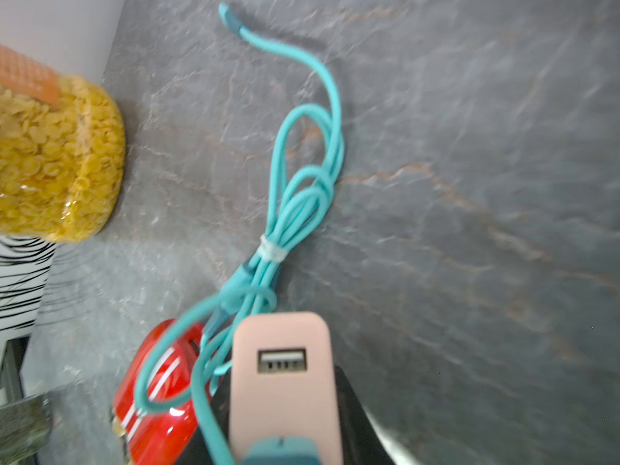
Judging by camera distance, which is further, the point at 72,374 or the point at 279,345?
the point at 72,374

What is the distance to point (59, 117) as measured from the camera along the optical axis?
166 mm

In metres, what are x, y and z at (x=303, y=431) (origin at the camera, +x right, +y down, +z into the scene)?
(-0.002, 0.043, 0.060)

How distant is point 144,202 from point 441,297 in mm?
202

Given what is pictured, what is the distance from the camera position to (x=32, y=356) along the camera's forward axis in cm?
29.7

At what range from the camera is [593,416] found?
76 millimetres

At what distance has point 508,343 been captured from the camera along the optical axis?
8.5 cm

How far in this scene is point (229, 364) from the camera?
101 millimetres

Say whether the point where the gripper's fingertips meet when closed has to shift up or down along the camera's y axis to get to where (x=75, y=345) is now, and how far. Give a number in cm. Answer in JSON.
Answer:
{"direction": "down", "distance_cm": 5.4}

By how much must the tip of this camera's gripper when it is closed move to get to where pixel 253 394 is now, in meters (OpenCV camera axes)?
(-0.005, -0.014, -0.033)

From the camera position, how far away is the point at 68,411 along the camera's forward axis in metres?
0.236

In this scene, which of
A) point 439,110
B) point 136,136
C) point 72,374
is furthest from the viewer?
point 72,374

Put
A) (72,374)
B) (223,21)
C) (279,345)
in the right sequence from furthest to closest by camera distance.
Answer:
(72,374)
(223,21)
(279,345)

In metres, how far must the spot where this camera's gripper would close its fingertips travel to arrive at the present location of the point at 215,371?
0.028

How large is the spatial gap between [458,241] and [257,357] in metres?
0.073

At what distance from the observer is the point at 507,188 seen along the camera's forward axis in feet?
0.287

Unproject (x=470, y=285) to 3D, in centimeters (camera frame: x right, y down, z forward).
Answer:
(5.1, 1.6, 9.0)

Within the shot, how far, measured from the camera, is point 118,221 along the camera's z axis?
0.684 feet

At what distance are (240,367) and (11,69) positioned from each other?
0.772ft

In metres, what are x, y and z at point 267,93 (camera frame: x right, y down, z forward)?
(-0.023, -0.069, 0.136)

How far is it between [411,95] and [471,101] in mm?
20

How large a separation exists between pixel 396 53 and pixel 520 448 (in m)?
0.129

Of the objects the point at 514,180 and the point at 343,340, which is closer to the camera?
the point at 514,180

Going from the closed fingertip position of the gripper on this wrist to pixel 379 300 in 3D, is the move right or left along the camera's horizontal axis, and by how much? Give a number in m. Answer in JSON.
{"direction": "right", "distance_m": 0.035}

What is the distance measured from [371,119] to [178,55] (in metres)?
0.158

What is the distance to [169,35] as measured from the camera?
0.187 metres
